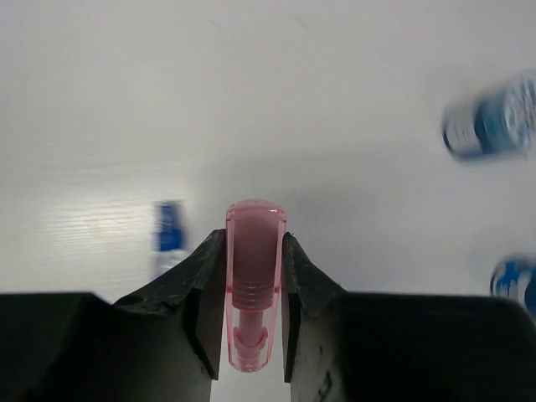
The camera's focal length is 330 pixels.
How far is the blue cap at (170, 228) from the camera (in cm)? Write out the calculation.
Physical size ~ 4.1 cm
Edge pixels: (170, 202), (170, 250)
Size in the image = 250 - 202 = 48 px
Distance from the camera = focal length * physical size / size in the image = 330 * 4.1 / 48 = 28.2 cm
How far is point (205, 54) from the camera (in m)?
0.28
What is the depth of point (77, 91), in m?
0.27
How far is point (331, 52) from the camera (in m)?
0.30
